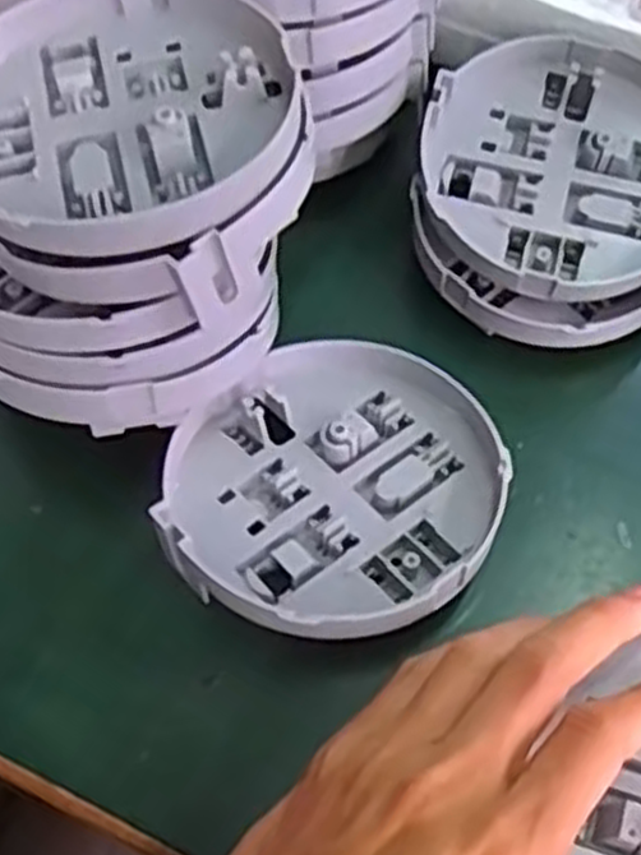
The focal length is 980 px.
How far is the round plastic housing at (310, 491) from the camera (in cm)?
31.2
